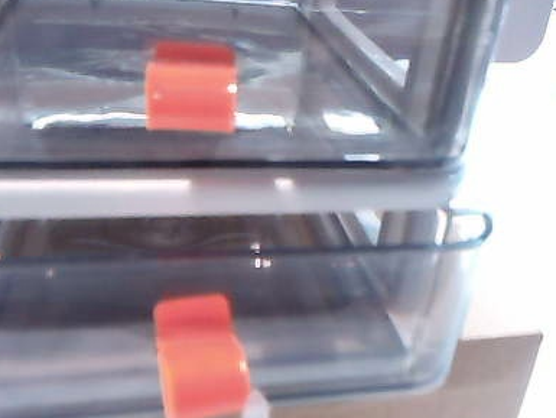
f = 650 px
Q1. Need depth of the red-orange handle located at [202, 360] from the camera. (Unit: centimetres)
A1. 16 centimetres.

Q2. What's the distance to point [490, 404] from the camera position, in centimetres?
A2. 21 centimetres.

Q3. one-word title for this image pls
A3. Drawers

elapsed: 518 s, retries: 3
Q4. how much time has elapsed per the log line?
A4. 518 s

Q5. Is the gap between the camera and the drawer located at [169, 279] smaller than 23 centimetres? (Y/N)
A5. Y.

Q6. I'm trying to tell which is farther from the camera, point [106, 268] or point [510, 141].
A6. Point [510, 141].

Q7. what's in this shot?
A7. A blurry close-up of two stacked clear plastic drawers, each with an orange-red tab on its front.

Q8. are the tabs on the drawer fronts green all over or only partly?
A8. They aren't green, they're orange-red.

